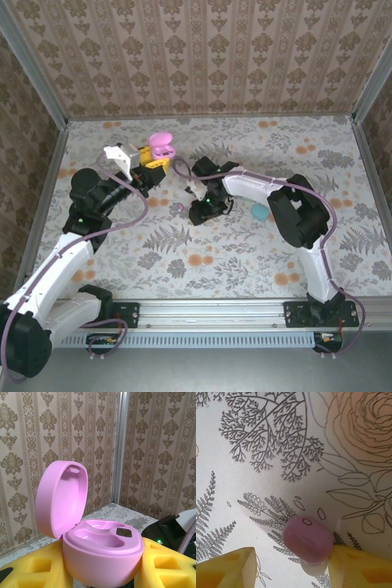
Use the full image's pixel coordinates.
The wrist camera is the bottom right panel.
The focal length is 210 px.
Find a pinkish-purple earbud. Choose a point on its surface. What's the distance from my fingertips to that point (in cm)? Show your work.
Where the fingertips would meet: at (292, 556), depth ≈ 9.3 cm
Pinkish-purple earbud: at (307, 538), depth ≈ 8.4 cm
Ahead = object depth − fingertip depth = 8.4 − 9.3 = -0.9 cm
Right of the fingertips ≈ 0.6 cm
Down from the fingertips ≈ -1.1 cm
Straight-line distance = √(ahead² + right² + down²) = √((-0.9)² + 0.6² + (-1.1)²) = 1.5 cm
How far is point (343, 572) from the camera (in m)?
0.073
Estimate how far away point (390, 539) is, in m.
0.080
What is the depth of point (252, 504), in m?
0.102
